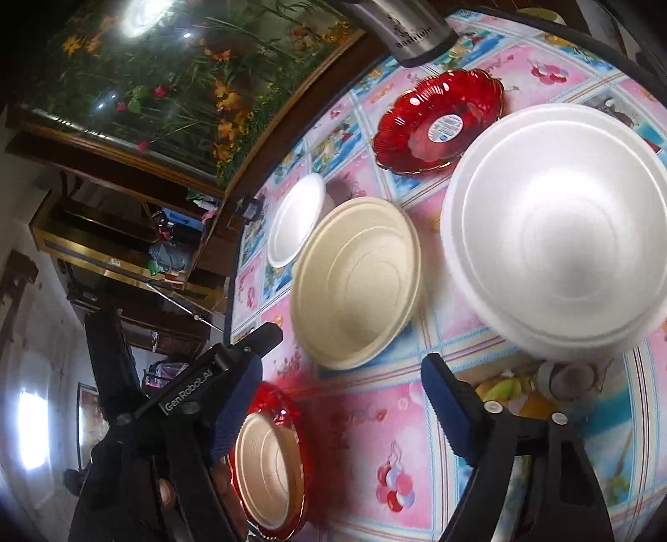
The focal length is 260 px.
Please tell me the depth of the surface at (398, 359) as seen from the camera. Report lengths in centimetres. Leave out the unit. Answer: 19.9
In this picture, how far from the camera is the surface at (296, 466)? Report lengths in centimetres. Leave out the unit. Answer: 18.3
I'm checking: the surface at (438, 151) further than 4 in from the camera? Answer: yes
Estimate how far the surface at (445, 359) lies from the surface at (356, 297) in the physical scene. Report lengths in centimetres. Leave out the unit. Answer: 11.4
